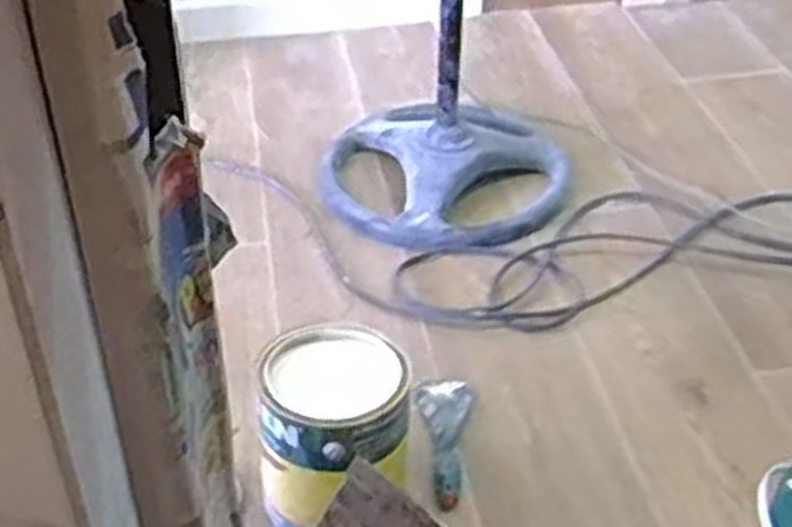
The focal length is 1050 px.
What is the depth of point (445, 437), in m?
1.276
